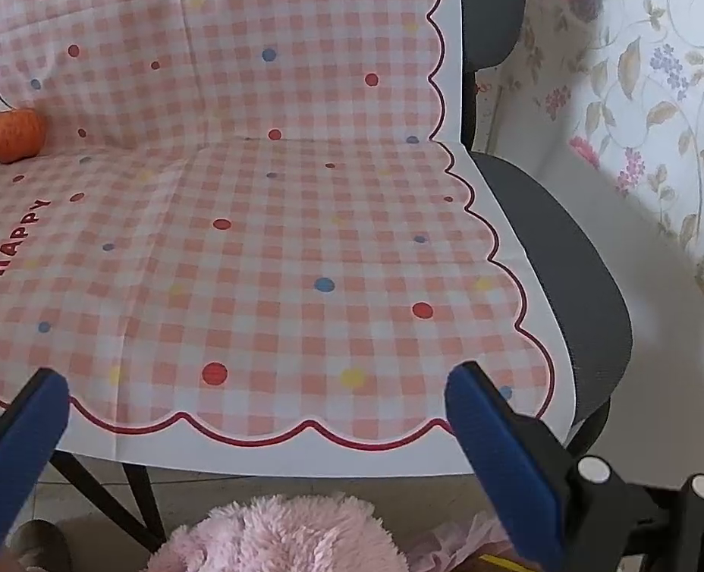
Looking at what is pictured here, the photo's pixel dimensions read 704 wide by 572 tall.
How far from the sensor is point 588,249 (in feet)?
1.27

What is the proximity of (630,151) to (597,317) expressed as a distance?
1.162ft

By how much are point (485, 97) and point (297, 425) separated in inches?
29.85

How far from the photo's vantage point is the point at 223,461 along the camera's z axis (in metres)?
0.26

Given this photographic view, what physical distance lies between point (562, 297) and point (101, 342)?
33.6cm

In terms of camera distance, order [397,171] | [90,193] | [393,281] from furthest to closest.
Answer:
1. [397,171]
2. [90,193]
3. [393,281]

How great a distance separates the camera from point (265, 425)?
26.3cm

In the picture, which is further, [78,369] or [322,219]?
[322,219]

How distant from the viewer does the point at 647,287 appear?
21.81 inches

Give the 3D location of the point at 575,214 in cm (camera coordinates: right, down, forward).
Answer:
(36.6, -10.5, 69.0)

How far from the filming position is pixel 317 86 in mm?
485

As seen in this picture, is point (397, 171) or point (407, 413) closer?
point (407, 413)

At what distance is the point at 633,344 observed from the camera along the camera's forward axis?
0.59 meters

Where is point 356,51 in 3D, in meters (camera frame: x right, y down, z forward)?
(0.013, -0.251, 0.464)

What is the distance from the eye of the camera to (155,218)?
1.181 feet

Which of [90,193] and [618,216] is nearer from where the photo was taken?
[90,193]

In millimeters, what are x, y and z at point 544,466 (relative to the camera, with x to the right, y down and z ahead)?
(37, 33, 77)

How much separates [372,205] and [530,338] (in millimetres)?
186

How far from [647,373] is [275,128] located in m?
0.60

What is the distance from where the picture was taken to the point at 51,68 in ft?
1.35

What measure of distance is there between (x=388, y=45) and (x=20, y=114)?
0.44 metres

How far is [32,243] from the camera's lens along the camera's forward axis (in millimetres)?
324

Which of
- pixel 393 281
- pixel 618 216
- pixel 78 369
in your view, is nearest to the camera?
pixel 78 369
